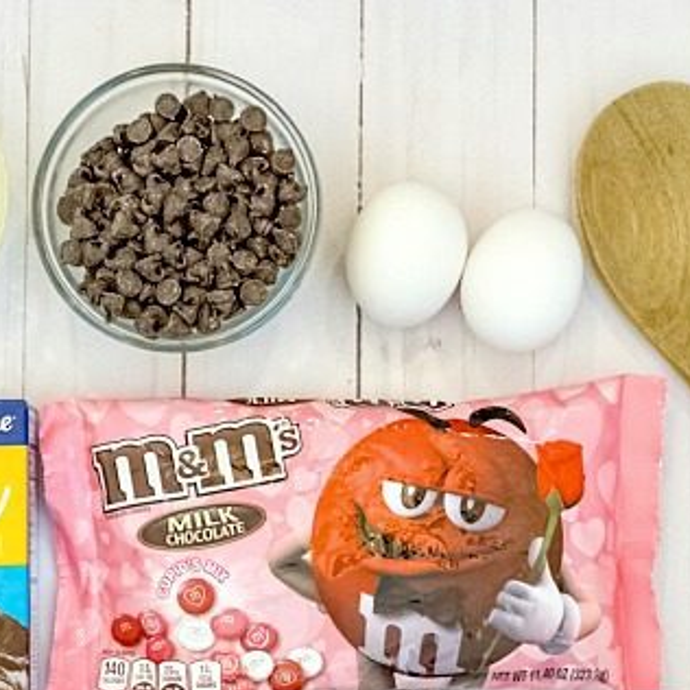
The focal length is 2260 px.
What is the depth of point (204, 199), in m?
0.790
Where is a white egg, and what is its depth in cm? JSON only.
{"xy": [407, 254], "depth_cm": 79.7}
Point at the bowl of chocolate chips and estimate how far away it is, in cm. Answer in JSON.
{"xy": [175, 208], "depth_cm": 78.7}
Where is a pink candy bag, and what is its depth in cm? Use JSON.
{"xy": [350, 546], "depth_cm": 81.6}
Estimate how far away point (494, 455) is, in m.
0.820
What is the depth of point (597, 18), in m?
0.849
